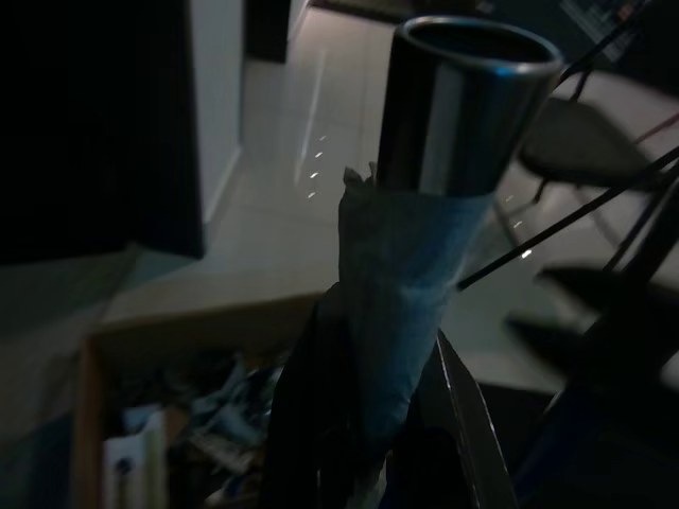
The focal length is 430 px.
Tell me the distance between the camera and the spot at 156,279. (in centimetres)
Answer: 90.6 cm
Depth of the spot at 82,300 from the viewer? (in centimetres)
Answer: 85.8 cm
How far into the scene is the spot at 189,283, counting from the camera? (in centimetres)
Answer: 90.9 cm
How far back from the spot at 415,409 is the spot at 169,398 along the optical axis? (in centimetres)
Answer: 63.3 cm
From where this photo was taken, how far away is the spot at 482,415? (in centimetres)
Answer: 7.4 cm
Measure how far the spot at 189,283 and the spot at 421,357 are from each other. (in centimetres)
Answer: 91.1 cm
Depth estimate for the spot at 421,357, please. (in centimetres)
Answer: 6.2 cm
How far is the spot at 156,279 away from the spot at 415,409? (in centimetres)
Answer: 93.2 cm
